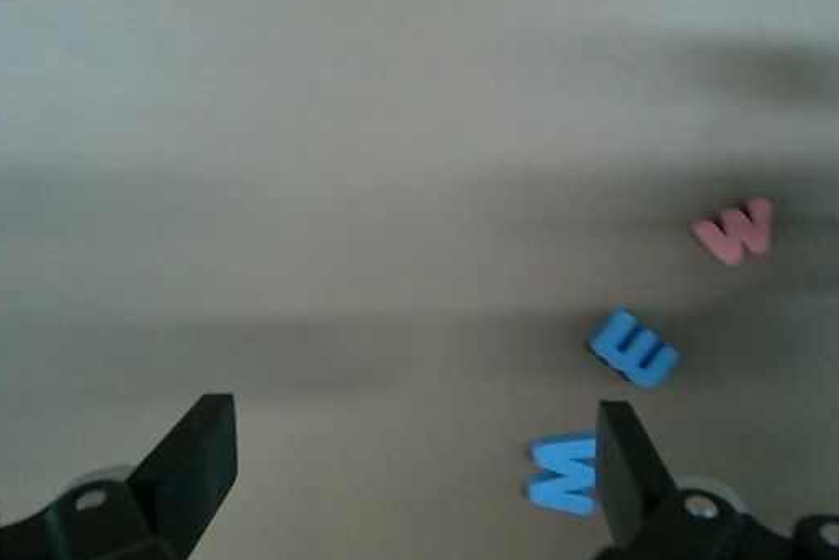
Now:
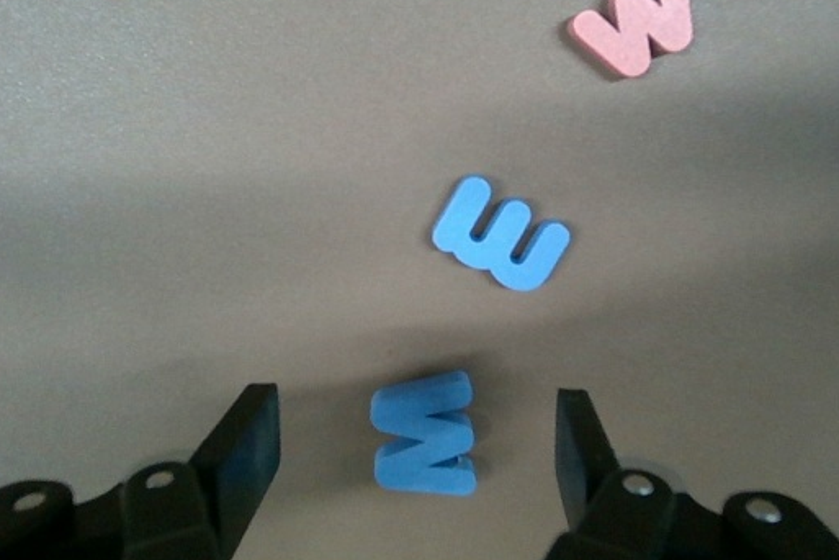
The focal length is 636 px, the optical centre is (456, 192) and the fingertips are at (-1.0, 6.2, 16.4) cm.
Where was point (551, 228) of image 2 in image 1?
[668, 350]
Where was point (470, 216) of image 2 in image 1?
[617, 336]
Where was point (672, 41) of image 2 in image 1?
[757, 247]
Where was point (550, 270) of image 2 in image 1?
[663, 376]
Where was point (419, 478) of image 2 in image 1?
[556, 499]
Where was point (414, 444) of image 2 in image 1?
[558, 476]
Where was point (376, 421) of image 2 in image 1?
[535, 458]
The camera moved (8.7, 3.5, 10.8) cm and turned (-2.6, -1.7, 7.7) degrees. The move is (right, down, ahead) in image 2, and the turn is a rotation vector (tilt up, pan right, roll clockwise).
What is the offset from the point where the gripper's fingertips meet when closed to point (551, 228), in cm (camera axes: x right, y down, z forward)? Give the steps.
Match in image 1: (668, 350)
Lens distortion: small
With the camera's turn undone = (668, 350) rotated by (2.6, 1.7, -7.7) degrees = (705, 290)
Parallax in x = 705 - 551 = 154 px
Pixels from centre = 705 - 456 = 249 px
Depth = (focal length * move right - pixels from centre * move ahead) / parallax = (636 * 8.7 - 249 * 10.8) / 154 = (5533.2 - 2689.2) / 154 = 2844 / 154 = 18.5 cm
Right of the camera = (x - centre x) * depth / focal length = (551 - 456) * 18.5 / 636 = 2.8 cm
Down from the camera = (y - centre y) * depth / focal length = (228 - 192) * 18.5 / 636 = 1.0 cm
Offset = (right, down, depth) - fingertips = (2.8, 1.0, 18.5) - (-1.0, 6.2, 16.4) = (3.8, -5.2, 2.1) cm
Would closing now pinch that exact spot? no
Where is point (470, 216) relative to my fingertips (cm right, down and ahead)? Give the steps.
Match in image 1: (617, 336)
Lens distortion: small
With the camera's turn undone = (617, 336) rotated by (2.6, 1.7, -7.7) degrees = (652, 283)
Parallax in x = 652 - 470 = 182 px
Pixels from centre = 652 - 456 = 196 px
Depth = (focal length * move right - pixels from centre * move ahead) / parallax = (636 * 8.7 - 196 * 10.8) / 182 = (5533.2 - 2116.8) / 182 = 3416.4 / 182 = 18.8 cm
Right of the camera = (x - centre x) * depth / focal length = (470 - 456) * 18.8 / 636 = 0.4 cm
Down from the camera = (y - centre y) * depth / focal length = (216 - 192) * 18.8 / 636 = 0.7 cm
Offset = (right, down, depth) - fingertips = (0.4, 0.7, 18.8) - (-1.0, 6.2, 16.4) = (1.4, -5.5, 2.4) cm
Would closing now pinch that exact spot? no
